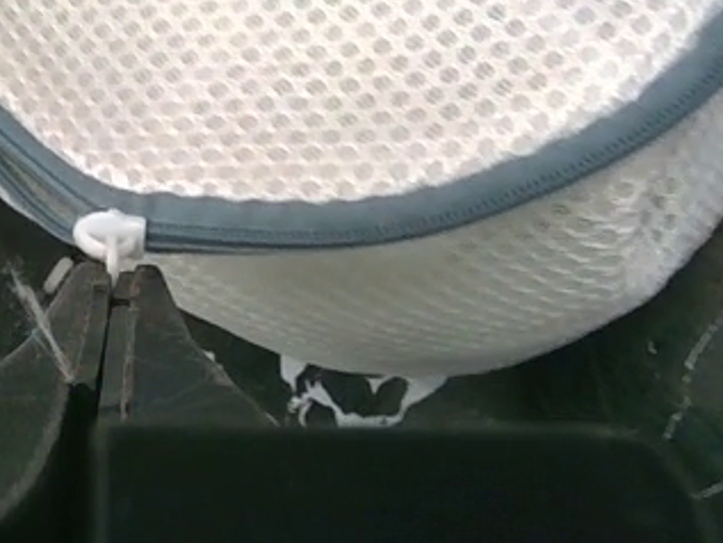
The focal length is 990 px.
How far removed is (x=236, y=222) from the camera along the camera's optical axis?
0.449 ft

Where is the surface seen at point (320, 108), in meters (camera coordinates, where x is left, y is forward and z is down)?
(0.006, 0.139, -0.023)

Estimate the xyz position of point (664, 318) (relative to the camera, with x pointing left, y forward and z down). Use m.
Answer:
(-0.067, 0.246, 0.010)

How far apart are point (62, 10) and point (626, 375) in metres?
0.16

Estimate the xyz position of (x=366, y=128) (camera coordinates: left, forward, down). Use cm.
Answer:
(0.0, 13.9, -2.0)

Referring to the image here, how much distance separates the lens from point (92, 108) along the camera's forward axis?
0.14 metres

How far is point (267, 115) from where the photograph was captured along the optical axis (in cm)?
13.9

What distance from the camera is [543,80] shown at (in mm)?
138

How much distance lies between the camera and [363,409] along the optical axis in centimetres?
27.1

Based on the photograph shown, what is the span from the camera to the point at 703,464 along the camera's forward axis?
24.0cm

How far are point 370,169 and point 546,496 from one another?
106 millimetres

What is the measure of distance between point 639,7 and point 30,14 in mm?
87

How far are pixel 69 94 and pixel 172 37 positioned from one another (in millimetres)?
18

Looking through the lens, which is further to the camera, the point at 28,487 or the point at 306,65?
the point at 306,65

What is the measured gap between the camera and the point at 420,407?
265 mm

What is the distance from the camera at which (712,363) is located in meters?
0.24

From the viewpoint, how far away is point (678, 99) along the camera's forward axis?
0.457 feet
